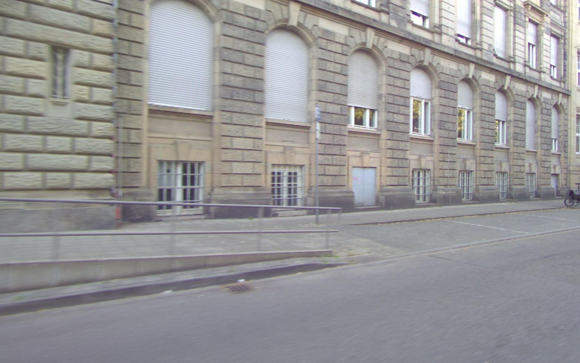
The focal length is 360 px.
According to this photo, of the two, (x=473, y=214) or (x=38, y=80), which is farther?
(x=473, y=214)

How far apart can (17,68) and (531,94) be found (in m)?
25.0

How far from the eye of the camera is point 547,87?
2268cm

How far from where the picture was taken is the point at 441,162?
16423mm

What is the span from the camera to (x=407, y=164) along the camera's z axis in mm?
15384

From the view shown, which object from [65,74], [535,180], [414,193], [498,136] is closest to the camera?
[65,74]

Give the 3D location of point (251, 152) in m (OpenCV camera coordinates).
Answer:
(-1.13, -0.85, 10.85)

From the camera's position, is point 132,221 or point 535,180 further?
point 535,180

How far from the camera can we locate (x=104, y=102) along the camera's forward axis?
25.1ft

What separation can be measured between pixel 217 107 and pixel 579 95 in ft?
91.6

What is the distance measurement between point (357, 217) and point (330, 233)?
9.26ft

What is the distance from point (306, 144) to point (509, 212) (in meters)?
8.60

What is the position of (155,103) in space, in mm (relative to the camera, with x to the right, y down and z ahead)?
(-3488, -1950, 9342)

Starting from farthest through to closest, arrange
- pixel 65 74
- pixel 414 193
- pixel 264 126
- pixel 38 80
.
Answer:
pixel 414 193 → pixel 264 126 → pixel 65 74 → pixel 38 80

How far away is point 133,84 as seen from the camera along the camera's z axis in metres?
8.86

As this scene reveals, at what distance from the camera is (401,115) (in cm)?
1476

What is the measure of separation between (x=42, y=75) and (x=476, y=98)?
59.7 ft

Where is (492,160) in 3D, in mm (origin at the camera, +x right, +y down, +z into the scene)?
(10788, -1084, 19437)

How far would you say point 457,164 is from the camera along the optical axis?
17538mm

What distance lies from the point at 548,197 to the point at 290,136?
18075 mm

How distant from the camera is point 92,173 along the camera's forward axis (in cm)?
751

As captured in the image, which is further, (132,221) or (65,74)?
(132,221)

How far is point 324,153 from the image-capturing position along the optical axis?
12.4 metres
